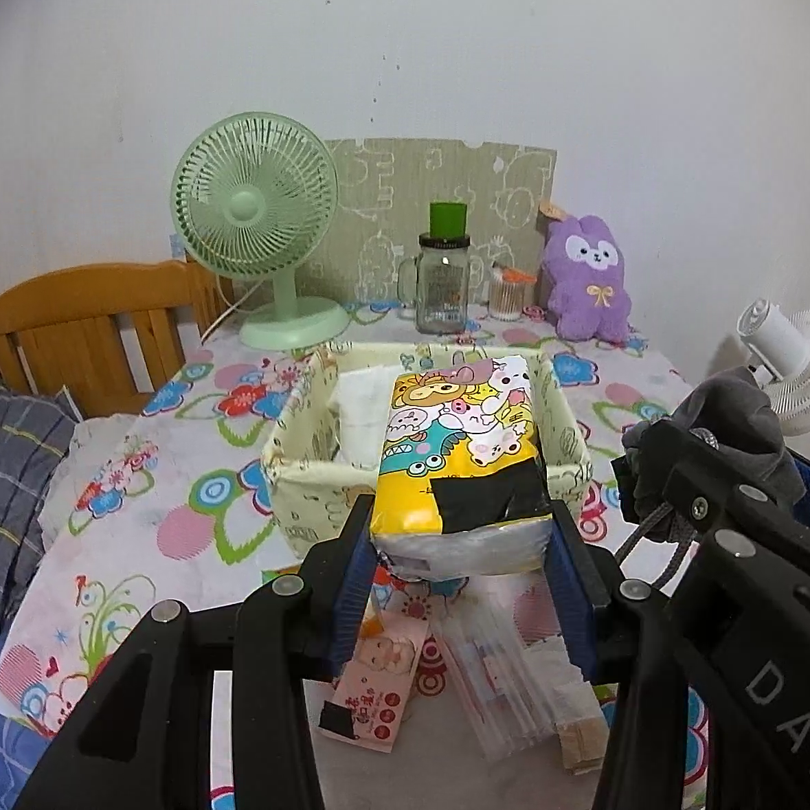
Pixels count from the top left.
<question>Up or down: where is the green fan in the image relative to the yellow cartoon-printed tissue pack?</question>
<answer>up</answer>
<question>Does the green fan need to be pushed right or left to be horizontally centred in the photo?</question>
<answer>right</answer>
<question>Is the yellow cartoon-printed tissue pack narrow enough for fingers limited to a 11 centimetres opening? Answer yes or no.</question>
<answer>Yes</answer>
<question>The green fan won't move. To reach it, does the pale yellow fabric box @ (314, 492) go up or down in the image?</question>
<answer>up</answer>
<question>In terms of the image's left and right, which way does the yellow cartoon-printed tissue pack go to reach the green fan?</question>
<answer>left</answer>
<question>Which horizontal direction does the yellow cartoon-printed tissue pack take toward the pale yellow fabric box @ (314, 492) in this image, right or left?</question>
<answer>left</answer>
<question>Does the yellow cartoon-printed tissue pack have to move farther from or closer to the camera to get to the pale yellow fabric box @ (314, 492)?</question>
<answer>farther</answer>
